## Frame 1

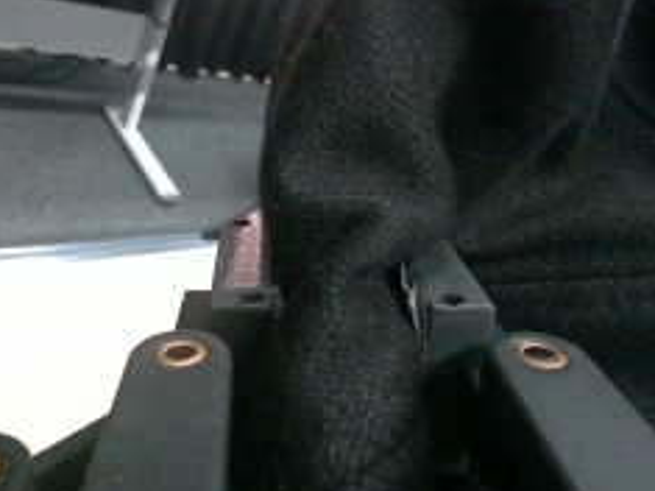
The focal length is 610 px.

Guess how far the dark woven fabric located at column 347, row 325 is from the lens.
Around 78 millimeters
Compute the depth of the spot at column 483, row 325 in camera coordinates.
Around 79 millimeters
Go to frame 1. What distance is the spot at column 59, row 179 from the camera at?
Around 1555 millimeters
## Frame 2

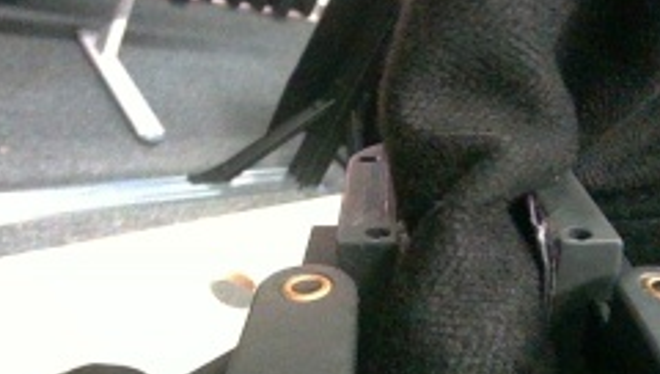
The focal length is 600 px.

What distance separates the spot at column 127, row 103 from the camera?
Around 1635 millimeters
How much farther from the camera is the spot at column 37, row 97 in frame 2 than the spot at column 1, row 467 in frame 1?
1501 millimeters
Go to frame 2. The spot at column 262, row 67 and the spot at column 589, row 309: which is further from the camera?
The spot at column 262, row 67
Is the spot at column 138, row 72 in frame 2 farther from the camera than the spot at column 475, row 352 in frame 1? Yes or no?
Yes
